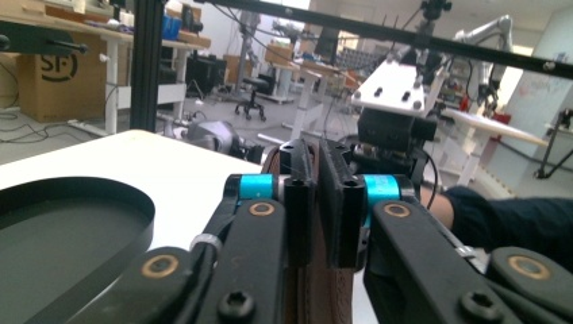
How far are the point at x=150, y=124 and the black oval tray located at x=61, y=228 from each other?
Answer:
About 1083 mm
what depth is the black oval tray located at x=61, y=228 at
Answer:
About 304 mm
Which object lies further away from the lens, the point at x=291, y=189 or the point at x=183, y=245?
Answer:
The point at x=183, y=245
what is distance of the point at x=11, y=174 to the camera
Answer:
About 377 mm
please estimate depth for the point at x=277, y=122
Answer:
About 3517 mm
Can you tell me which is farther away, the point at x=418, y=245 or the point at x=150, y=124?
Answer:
The point at x=150, y=124
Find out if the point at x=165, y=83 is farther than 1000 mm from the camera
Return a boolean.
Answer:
True
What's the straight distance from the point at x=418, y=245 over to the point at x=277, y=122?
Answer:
About 3495 mm
